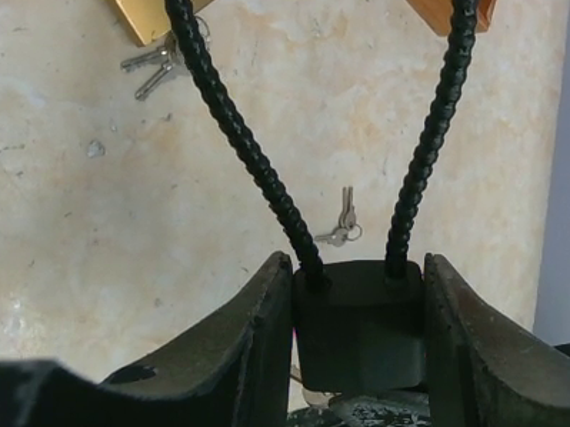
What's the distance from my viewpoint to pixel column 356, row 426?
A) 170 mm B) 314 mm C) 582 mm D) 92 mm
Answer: A)
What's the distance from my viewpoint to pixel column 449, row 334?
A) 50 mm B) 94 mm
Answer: B)
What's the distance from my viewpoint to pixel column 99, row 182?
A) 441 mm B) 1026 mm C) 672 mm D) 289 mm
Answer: D)
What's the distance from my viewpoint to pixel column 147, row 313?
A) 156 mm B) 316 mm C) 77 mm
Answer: B)
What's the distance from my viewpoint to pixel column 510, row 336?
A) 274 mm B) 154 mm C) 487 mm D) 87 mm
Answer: D)
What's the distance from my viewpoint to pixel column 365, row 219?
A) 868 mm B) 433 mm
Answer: B)
